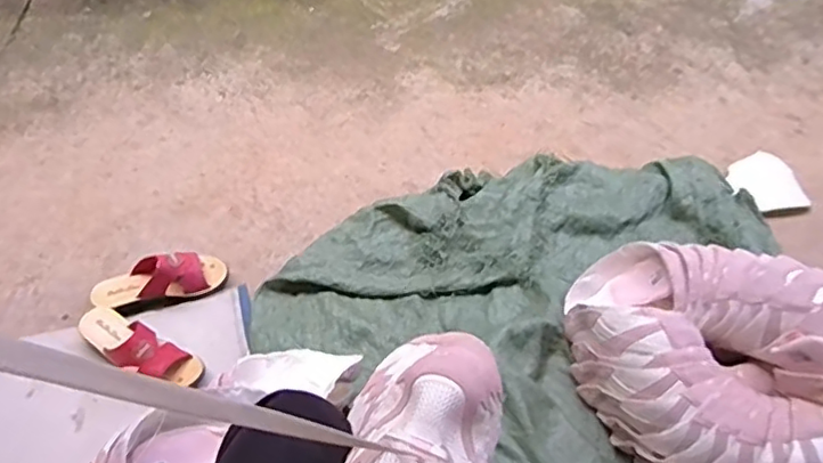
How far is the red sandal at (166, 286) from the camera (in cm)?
115.0
